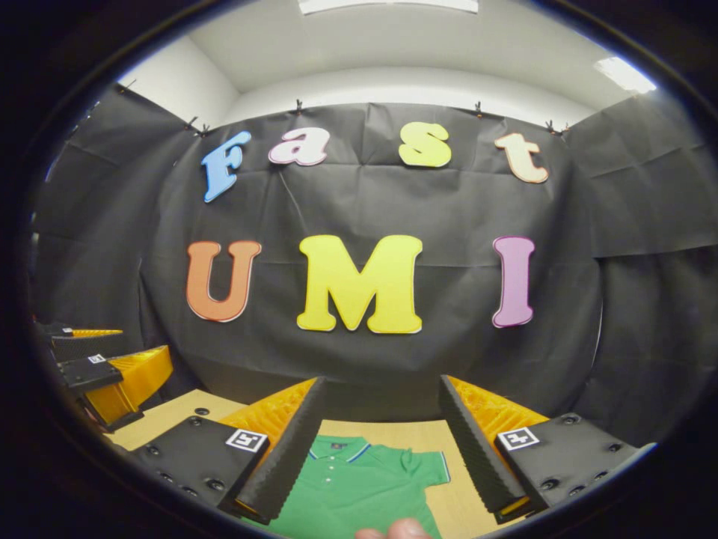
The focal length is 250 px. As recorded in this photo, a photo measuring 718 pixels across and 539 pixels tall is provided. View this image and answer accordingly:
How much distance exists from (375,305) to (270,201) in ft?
1.737

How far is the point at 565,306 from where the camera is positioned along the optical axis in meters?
0.570

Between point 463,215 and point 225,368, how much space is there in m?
0.976

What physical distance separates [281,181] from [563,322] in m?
1.116

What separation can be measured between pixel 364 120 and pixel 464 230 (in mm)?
651

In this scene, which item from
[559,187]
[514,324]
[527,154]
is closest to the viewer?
[514,324]

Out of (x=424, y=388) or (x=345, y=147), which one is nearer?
(x=424, y=388)

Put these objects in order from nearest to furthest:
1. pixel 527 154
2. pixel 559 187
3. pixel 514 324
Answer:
pixel 514 324 < pixel 559 187 < pixel 527 154

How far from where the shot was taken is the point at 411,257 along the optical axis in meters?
0.686

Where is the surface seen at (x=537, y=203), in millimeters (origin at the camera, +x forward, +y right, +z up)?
(655, 632, 275)

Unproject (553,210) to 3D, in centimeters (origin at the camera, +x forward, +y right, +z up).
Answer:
(63.7, 70.0, 25.3)

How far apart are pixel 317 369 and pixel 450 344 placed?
396 mm

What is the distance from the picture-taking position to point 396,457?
16.11 inches

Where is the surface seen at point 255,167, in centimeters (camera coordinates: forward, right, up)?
(79.8, -41.1, 45.1)

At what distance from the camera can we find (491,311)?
614 millimetres

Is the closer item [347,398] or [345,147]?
[347,398]

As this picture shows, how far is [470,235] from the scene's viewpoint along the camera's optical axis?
678 mm

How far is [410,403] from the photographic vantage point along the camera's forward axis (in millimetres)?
615

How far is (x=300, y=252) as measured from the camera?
719mm

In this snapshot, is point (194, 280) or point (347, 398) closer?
point (347, 398)

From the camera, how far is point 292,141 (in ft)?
2.617

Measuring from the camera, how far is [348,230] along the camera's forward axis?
724 mm

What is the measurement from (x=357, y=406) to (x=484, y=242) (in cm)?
69.3
